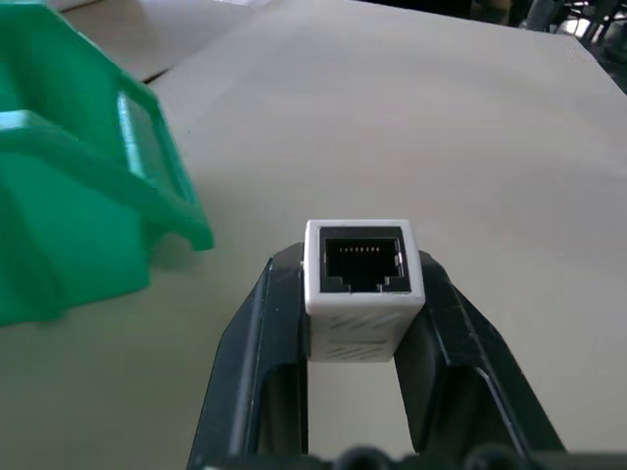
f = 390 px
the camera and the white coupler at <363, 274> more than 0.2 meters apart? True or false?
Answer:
False
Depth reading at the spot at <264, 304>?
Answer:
0.069 meters
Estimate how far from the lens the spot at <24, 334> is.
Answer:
0.134 meters
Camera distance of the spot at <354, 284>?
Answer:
0.072 meters
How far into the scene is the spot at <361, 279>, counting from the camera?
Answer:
0.078 meters
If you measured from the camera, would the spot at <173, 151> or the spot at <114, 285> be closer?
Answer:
The spot at <114, 285>
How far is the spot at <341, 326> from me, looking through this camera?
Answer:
0.071 meters
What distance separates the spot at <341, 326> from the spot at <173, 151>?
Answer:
0.128 meters
